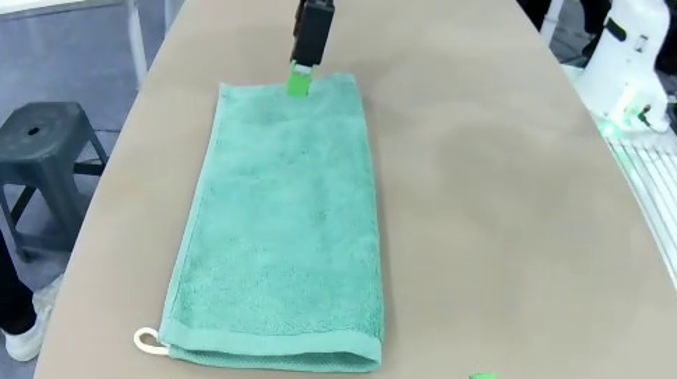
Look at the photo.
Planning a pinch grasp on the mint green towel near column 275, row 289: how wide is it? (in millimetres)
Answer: 169 millimetres
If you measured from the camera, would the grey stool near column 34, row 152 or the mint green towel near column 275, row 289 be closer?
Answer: the mint green towel
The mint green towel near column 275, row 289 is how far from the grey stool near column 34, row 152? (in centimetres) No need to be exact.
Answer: 111 centimetres
